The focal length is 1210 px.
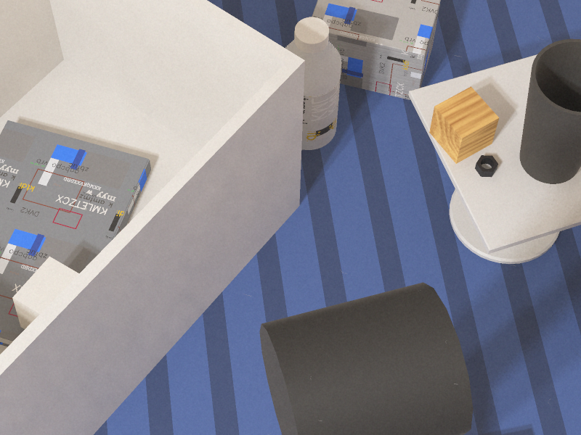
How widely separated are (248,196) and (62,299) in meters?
0.22

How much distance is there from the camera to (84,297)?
85.1 cm

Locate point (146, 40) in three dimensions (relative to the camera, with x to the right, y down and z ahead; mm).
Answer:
(-127, -156, 1071)

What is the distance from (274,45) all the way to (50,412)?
332 millimetres

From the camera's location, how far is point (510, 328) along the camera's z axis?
1.07m

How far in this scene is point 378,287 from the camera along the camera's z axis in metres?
1.09

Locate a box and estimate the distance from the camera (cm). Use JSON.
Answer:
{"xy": [381, 41], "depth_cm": 114.1}

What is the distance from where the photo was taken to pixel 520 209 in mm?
993

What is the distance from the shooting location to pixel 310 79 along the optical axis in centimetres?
107.6

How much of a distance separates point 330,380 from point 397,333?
1.39 inches

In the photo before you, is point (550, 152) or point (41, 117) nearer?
point (550, 152)

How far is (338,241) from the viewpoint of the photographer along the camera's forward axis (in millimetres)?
1116

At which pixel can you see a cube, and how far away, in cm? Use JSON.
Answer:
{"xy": [463, 125], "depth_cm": 98.9}

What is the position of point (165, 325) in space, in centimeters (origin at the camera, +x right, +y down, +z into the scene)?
(-10.5, 9.0, 101.5)

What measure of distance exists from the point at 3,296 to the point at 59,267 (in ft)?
0.25

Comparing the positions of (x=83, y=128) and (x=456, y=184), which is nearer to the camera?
(x=456, y=184)

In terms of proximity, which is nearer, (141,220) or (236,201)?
(141,220)

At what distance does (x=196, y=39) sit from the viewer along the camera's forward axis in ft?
3.31

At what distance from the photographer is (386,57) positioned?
45.39 inches
